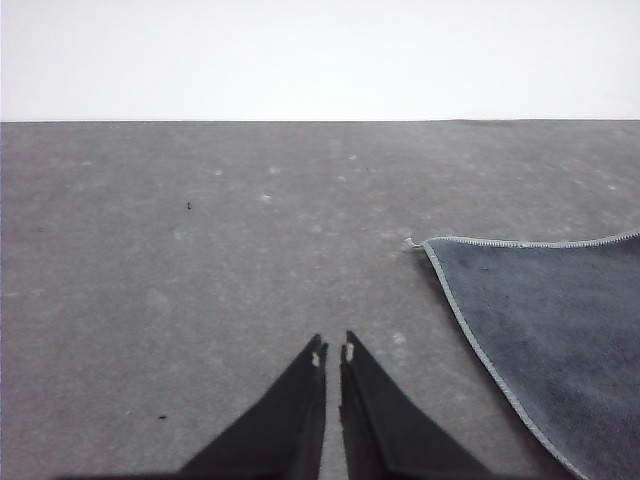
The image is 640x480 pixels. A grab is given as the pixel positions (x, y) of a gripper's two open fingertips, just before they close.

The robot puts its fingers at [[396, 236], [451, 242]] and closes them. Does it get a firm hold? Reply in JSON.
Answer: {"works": false, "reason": "slips"}

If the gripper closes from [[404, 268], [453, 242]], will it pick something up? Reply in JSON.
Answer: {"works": false, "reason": "blocked"}

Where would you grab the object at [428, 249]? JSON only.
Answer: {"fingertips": [[408, 255], [442, 259]]}

